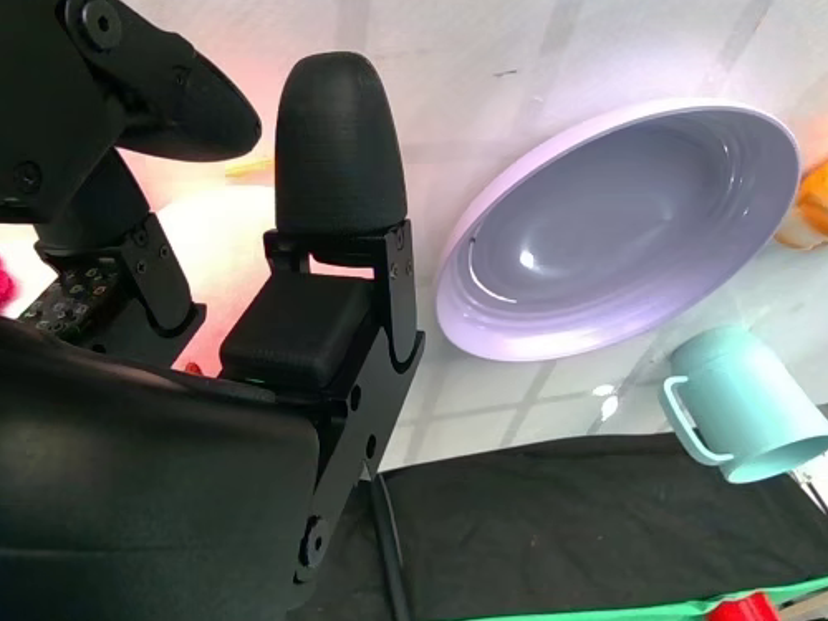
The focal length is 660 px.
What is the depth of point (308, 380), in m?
0.10
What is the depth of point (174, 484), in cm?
7.3
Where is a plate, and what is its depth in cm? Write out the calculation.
Location: (729, 136)
Opposite edges: (438, 315), (792, 138)
Span in pixels = √((792 - 438)² + (315 - 138)²) = 396 px
Real span ≈ 19.1 cm
Distance from the camera = focal length × real span / span in pixels = 660 × 19.1 / 396 = 31.8 cm
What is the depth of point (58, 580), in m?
0.06
